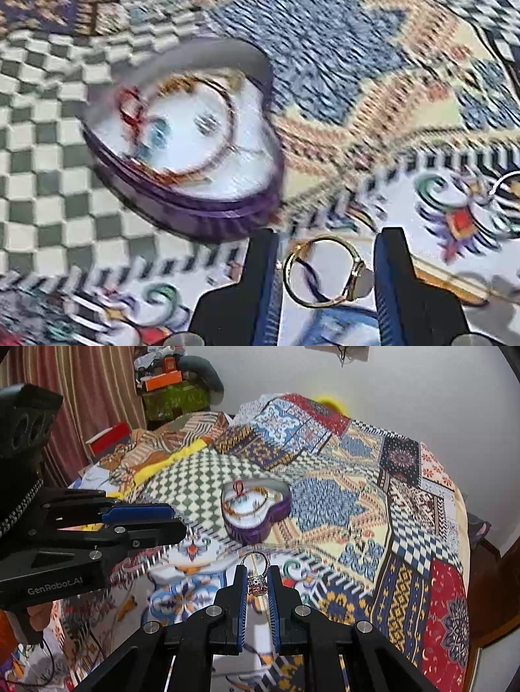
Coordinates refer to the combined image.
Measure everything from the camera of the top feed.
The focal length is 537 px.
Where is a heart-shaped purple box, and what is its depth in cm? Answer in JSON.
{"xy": [189, 143], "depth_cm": 24.6}
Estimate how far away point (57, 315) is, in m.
0.195
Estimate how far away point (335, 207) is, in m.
0.240
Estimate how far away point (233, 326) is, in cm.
8.6
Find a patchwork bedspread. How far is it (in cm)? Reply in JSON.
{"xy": [330, 39], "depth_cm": 33.3}
